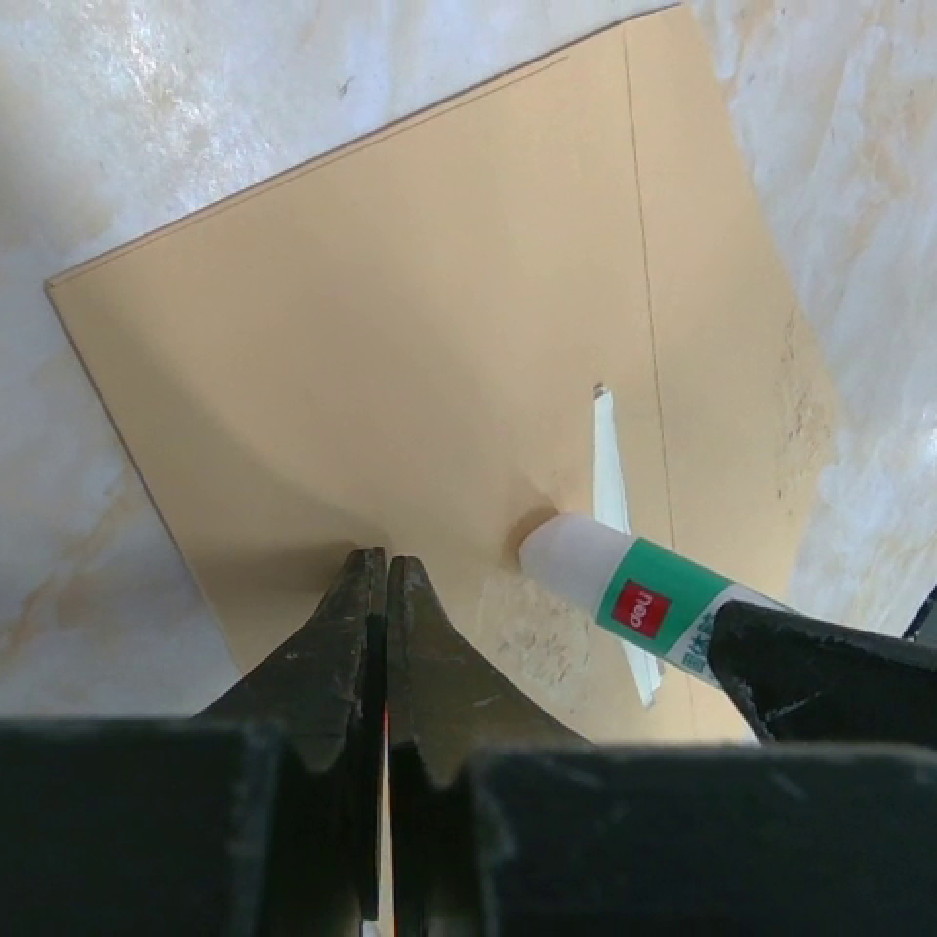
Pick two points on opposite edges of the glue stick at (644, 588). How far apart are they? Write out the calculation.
Physical size: about 1.8 cm
Edge pixels: (621, 636), (665, 549)
Apparent size = sqrt((665 - 621)^2 + (636 - 549)^2) = 97 px
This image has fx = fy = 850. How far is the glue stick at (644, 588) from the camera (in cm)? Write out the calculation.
Distance from the camera = focal length * physical size / apparent size = 850 * 1.8 / 97 = 15.8 cm
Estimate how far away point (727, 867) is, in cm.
3.0
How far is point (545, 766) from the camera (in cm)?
3.2
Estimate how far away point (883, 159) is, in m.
0.215
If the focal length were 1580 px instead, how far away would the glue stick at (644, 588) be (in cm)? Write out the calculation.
Distance from the camera = focal length * physical size / apparent size = 1580 * 1.8 / 97 = 29.3 cm
